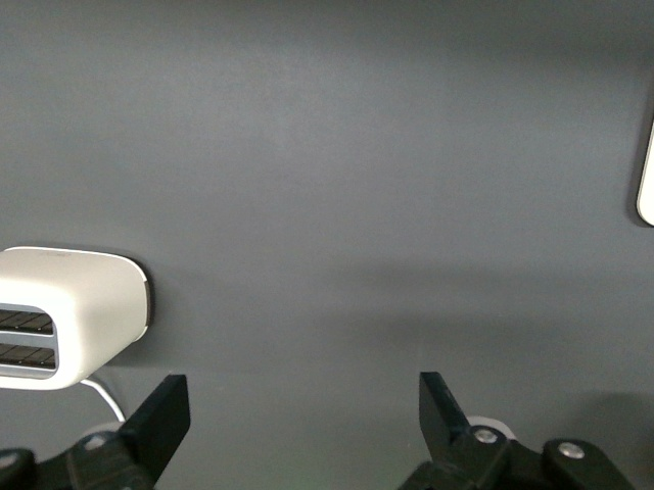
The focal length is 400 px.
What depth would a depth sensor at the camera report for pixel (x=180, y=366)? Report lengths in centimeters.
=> 60.9
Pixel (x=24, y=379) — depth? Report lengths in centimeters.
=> 44.5
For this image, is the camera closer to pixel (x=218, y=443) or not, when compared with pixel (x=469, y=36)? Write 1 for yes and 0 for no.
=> 0
